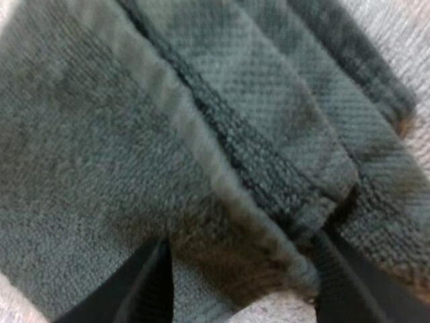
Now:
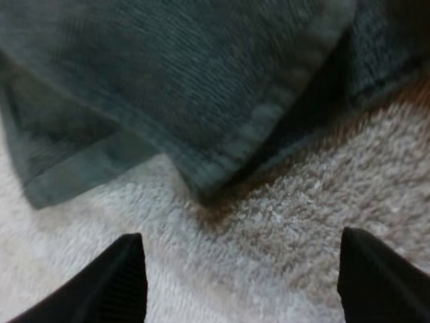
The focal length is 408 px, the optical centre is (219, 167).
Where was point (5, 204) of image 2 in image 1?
out of view
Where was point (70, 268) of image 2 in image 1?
out of view
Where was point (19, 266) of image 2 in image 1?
out of view
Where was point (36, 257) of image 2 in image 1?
out of view
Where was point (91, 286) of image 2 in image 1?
on the gripper
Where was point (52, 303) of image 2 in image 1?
on the gripper
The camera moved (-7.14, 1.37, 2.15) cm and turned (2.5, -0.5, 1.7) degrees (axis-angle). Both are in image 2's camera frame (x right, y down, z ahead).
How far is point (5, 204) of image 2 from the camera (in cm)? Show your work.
Match in image 1: out of view, so can't triangulate
Estimated depth ~ 22.4 cm
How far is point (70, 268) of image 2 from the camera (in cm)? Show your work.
Match in image 1: out of view, so can't triangulate
Estimated depth ~ 20.9 cm
